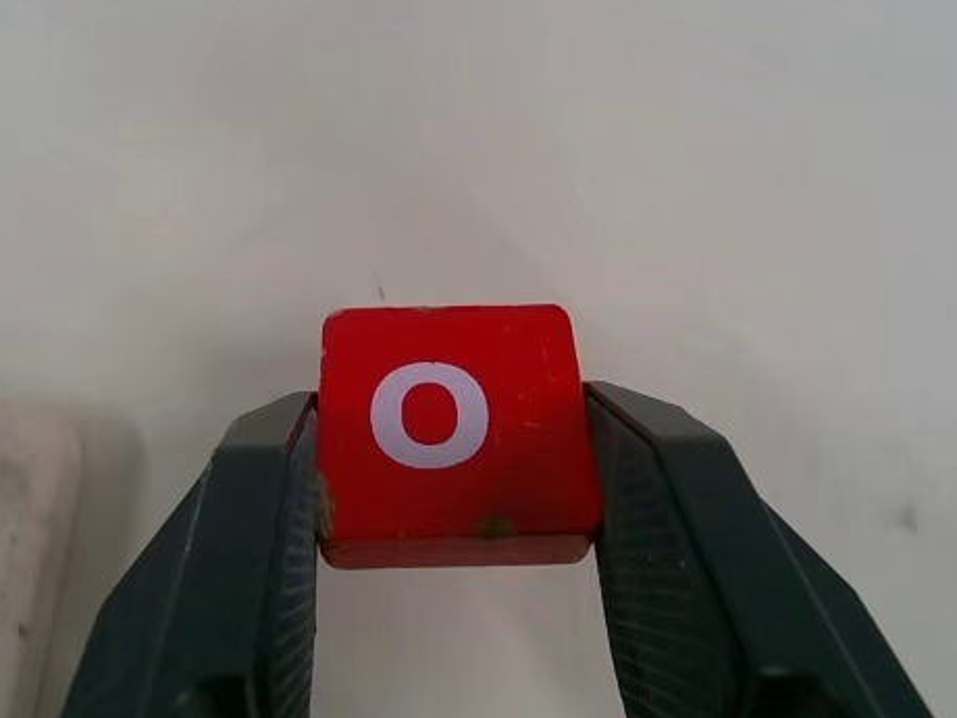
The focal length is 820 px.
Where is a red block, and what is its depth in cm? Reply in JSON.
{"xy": [452, 438], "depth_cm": 9.5}
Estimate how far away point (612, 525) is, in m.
0.09
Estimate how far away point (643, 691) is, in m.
0.07
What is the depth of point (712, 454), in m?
0.07
